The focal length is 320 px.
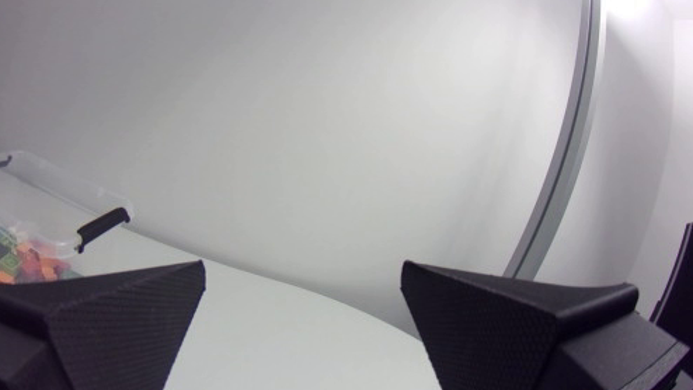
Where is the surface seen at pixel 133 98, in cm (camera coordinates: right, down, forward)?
(-46.2, -21.3, 56.6)

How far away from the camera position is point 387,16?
639mm

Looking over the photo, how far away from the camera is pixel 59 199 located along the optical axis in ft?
1.169

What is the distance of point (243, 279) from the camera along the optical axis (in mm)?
662

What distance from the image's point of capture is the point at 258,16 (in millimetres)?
582

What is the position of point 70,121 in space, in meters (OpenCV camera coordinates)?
(-0.649, -0.175, 0.534)

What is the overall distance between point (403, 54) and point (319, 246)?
48.6 centimetres

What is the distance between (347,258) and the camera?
768 mm

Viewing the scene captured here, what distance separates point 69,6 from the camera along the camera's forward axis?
45.0cm

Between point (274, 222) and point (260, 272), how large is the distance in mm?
136

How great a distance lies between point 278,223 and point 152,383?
0.660 m

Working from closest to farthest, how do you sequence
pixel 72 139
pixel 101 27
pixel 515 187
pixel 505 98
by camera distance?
1. pixel 101 27
2. pixel 72 139
3. pixel 505 98
4. pixel 515 187

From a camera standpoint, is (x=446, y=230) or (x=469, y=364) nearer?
(x=469, y=364)

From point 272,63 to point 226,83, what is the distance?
106mm

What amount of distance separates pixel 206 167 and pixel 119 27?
0.401 metres

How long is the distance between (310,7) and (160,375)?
70.1 centimetres

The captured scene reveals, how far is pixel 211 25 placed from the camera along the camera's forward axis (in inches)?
22.22

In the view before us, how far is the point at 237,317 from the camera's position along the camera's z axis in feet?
1.733

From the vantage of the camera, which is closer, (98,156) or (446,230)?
(98,156)

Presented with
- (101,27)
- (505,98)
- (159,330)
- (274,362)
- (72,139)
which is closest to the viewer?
(159,330)

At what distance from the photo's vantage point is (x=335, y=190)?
71.7 cm

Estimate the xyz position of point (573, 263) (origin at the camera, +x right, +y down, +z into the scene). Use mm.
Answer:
(861, 255, 960)

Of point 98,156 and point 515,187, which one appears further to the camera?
point 515,187
